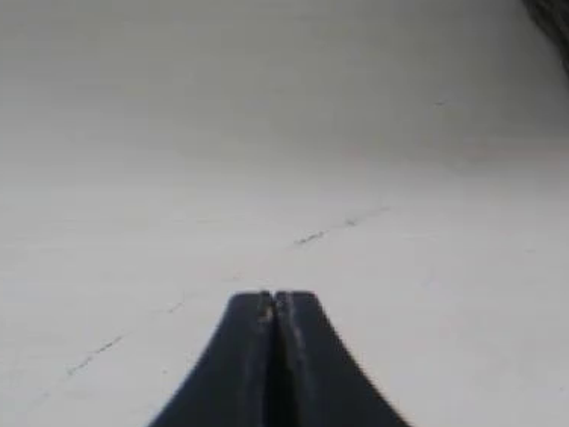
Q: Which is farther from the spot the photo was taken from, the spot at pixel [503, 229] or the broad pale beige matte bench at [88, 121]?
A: The broad pale beige matte bench at [88, 121] is farther.
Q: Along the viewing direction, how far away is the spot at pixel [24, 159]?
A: 44.7 centimetres, roughly.
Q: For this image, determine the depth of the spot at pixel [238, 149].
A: It's about 45.1 centimetres away.
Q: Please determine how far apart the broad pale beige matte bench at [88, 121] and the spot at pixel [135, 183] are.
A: About 7.8 centimetres.
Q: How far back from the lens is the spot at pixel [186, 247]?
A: It's 38.5 centimetres away.
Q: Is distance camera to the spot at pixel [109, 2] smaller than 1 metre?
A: yes
